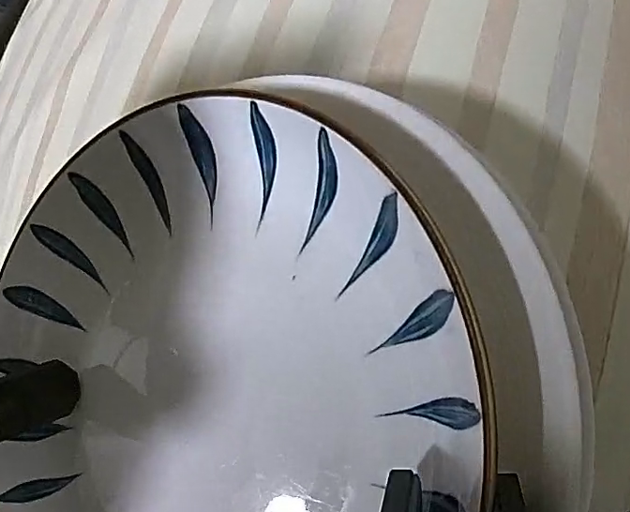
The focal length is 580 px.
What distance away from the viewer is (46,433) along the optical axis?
185mm

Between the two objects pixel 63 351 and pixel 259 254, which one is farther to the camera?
pixel 63 351

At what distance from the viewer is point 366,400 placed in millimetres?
143

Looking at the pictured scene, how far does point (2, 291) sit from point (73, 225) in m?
0.036

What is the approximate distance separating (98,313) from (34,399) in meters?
0.039

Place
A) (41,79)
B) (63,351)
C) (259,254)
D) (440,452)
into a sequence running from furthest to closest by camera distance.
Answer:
(41,79) → (63,351) → (259,254) → (440,452)

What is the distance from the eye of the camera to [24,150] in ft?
1.088

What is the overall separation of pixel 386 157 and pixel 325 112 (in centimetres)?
2.2

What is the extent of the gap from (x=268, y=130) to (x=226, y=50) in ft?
0.360

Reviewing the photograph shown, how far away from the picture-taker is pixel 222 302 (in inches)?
6.89

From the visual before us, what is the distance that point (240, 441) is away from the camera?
0.167 metres

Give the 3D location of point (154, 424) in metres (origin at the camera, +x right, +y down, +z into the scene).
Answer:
(-0.055, 0.053, 0.182)

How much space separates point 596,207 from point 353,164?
6.9 cm

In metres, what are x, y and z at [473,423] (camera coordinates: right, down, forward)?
(0.034, 0.036, 0.119)

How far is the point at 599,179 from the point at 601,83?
0.032 m

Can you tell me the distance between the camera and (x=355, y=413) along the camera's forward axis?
0.145 metres

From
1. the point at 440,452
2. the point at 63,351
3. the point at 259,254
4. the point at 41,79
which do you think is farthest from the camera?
the point at 41,79

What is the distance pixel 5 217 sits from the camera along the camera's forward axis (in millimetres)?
327

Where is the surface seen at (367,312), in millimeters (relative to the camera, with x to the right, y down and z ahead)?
(13, 14, 143)

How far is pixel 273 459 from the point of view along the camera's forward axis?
16.0 cm

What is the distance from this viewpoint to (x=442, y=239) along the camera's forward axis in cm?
12.1

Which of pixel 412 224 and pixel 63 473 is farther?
pixel 63 473

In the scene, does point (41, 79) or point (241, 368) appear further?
point (41, 79)
